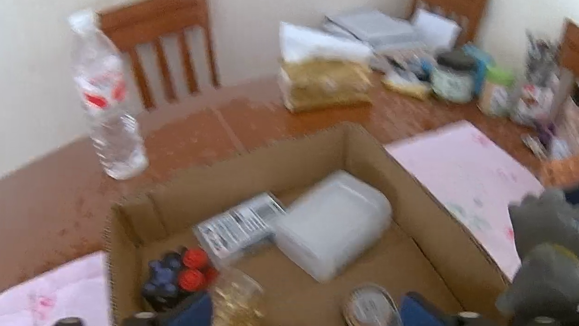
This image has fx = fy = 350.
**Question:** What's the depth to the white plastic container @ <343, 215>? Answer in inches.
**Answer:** 11.0 in.

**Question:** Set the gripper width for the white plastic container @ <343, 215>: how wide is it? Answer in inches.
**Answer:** 3.6 in.

